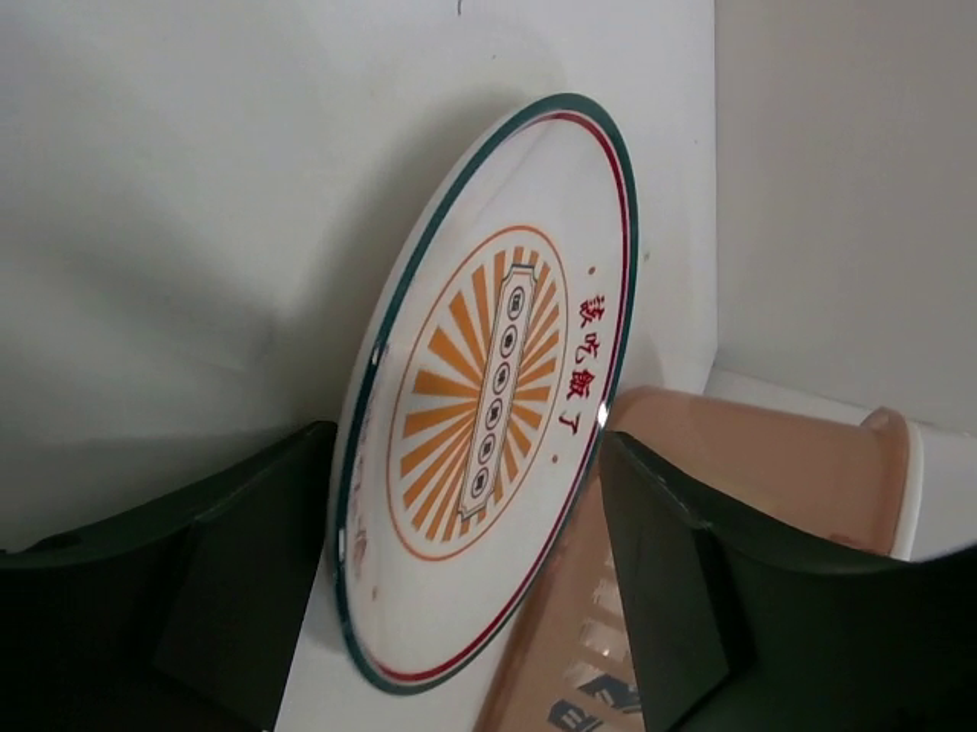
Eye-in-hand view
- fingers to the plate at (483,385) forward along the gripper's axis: 47 mm
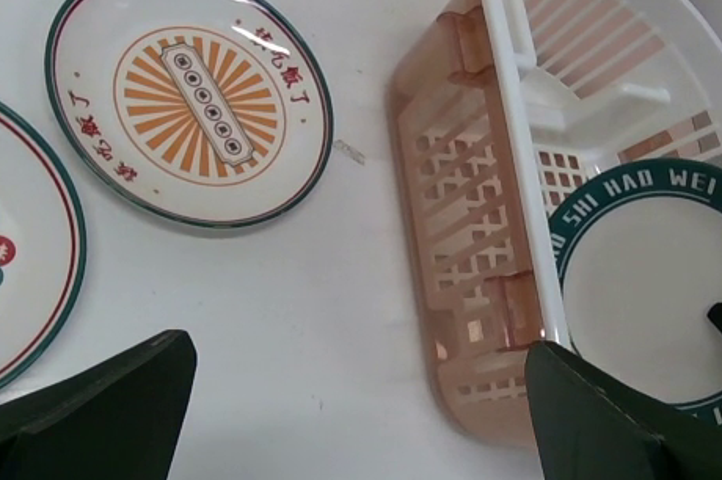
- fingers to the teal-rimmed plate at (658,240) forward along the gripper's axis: 203 mm
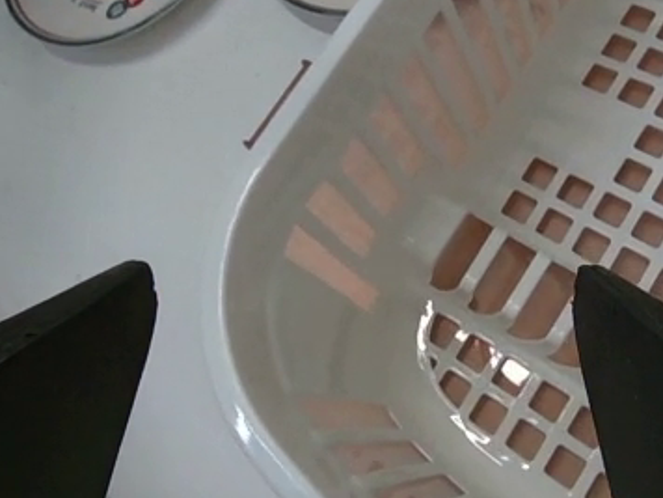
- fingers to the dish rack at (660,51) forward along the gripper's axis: 241 mm
